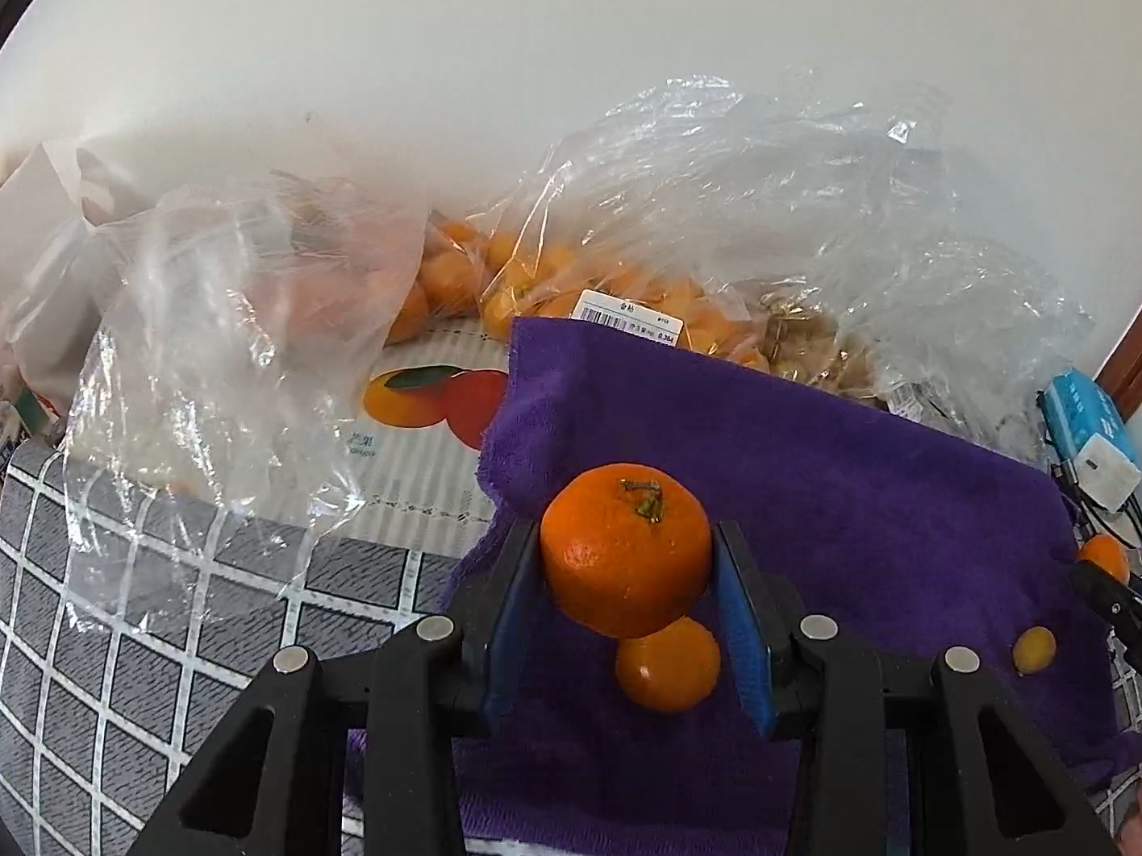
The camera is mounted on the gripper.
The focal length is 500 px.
Prompt: What would you say the width of the small orange fruit @ column 626, row 551 is in millimeters?
Response: Around 38 mm

Prompt: Camera distance of the stem in millimeters?
Response: Around 106 mm

Prompt: How far is the smaller orange @ column 666, row 671 from where the picture was taken in millimeters?
Response: Around 137 mm

